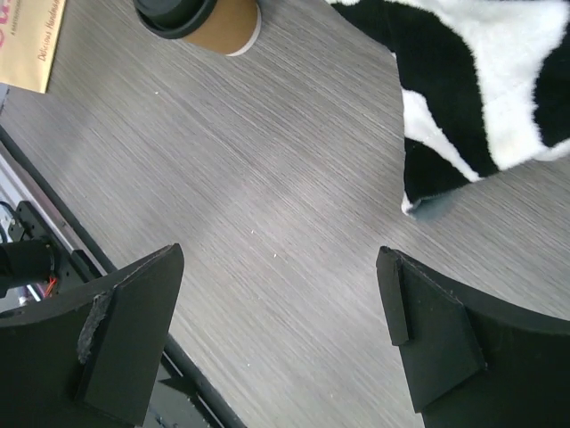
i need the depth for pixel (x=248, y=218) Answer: Approx. 14.3in.
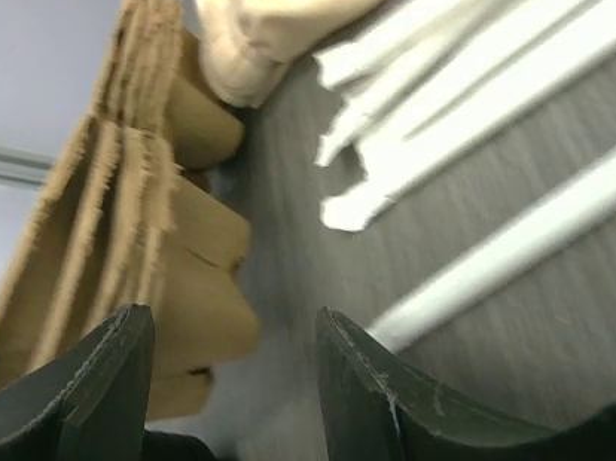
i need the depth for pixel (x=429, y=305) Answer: Approx. 6.2in.
